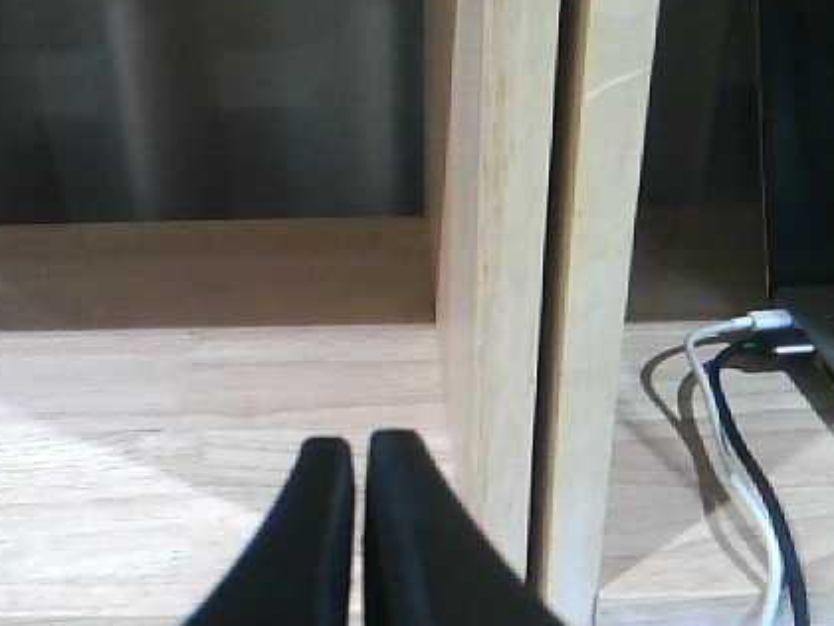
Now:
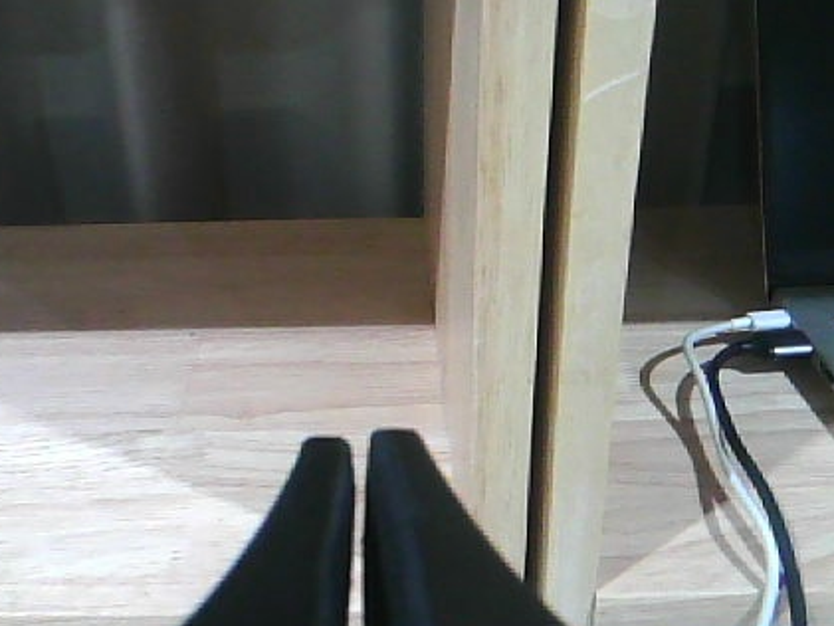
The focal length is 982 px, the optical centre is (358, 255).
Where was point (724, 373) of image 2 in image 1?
[725, 372]
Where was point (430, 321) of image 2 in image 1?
[431, 321]
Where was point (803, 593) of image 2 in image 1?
[805, 593]
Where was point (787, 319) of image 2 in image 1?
[788, 319]
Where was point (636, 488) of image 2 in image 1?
[638, 487]
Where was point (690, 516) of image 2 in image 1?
[692, 515]
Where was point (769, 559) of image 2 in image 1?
[771, 559]
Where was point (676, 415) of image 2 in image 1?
[677, 414]
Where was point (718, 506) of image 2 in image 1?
[719, 505]
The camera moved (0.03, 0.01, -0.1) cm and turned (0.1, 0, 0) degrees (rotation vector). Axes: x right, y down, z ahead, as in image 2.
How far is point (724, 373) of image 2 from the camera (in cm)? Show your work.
Same point in image 1: (725, 372)
Lens distortion: small
Without the rotation = (725, 372) rotated by (-0.1, 0, 0) degrees = (725, 374)
Shift in x = 725 - 724 = 1 px, too small to triangulate
Depth ≈ 43.1 cm
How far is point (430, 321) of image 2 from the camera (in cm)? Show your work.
Same point in image 1: (431, 321)
Lens distortion: small
Without the rotation = (431, 321) rotated by (-0.1, 0, 0) degrees = (431, 323)
Shift in y = 323 - 321 = 2 px, too small to triangulate
Depth ≈ 47.1 cm
